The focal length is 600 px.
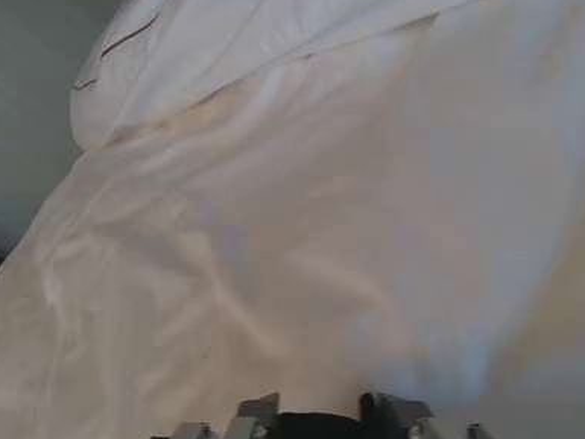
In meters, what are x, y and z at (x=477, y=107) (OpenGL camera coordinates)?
(0.084, 0.051, -0.275)

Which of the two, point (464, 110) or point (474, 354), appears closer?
point (474, 354)

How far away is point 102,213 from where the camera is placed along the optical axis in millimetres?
682

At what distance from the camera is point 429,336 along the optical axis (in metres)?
0.225

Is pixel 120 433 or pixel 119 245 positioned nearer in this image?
pixel 120 433

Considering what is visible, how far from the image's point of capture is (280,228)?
1.182 ft

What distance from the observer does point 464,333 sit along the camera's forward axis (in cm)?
21.4

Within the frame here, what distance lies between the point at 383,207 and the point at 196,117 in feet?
1.520

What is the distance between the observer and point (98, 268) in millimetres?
577

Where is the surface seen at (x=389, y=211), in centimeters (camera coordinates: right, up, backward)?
(4.6, 0.3, -28.4)

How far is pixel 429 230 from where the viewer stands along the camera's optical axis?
0.256m

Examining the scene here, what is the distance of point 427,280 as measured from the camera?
9.48 inches

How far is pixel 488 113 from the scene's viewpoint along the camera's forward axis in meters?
0.266

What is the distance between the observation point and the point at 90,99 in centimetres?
111.7

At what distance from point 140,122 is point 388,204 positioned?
677mm

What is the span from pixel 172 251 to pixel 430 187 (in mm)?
254

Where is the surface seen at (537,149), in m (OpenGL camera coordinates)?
(0.095, 0.027, -0.232)

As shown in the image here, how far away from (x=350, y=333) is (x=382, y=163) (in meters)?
0.099

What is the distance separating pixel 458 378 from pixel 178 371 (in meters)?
0.210

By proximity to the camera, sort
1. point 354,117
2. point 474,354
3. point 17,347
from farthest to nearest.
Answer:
point 17,347, point 354,117, point 474,354

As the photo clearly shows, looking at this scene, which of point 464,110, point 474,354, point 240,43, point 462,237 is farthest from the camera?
point 240,43

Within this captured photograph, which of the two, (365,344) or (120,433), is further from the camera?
(120,433)

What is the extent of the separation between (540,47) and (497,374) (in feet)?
0.488
